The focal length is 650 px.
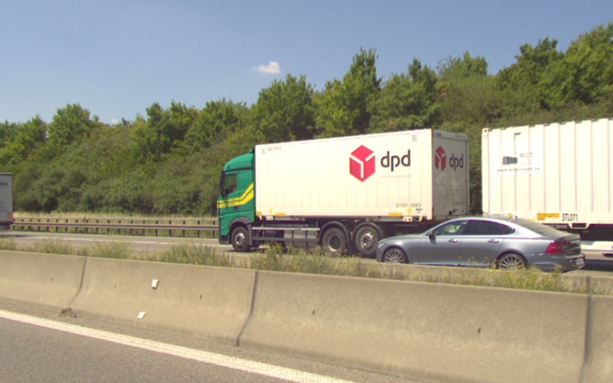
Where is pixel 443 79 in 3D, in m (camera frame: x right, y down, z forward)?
(12.28, -9.74, 58.39)

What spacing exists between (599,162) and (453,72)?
4685cm

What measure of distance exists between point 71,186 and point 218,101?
20446 mm

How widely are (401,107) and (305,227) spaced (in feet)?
81.5

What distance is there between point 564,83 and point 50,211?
51.6 metres

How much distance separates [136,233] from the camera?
1843 inches

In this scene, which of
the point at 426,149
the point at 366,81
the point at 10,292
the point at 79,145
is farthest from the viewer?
the point at 79,145

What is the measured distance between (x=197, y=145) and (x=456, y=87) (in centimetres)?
2416

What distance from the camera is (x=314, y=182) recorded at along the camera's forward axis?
22397mm

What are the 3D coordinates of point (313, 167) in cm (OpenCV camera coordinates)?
(24, -81, 2238)

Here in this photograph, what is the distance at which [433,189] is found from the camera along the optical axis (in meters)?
19.5

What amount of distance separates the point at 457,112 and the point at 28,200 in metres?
46.0

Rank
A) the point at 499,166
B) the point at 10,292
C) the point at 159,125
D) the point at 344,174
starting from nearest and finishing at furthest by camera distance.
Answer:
the point at 10,292, the point at 499,166, the point at 344,174, the point at 159,125

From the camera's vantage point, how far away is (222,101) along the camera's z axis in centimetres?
7551

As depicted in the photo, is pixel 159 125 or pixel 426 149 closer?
pixel 426 149

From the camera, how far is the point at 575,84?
4148 centimetres

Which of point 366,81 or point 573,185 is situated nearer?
point 573,185

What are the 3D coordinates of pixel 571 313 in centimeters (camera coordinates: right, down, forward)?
(200, 90, 493)

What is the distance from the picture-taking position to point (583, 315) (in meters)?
4.90

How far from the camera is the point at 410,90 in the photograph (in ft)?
156

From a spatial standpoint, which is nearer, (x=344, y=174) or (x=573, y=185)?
(x=573, y=185)

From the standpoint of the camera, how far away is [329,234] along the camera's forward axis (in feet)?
73.2

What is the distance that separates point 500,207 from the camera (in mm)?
18125
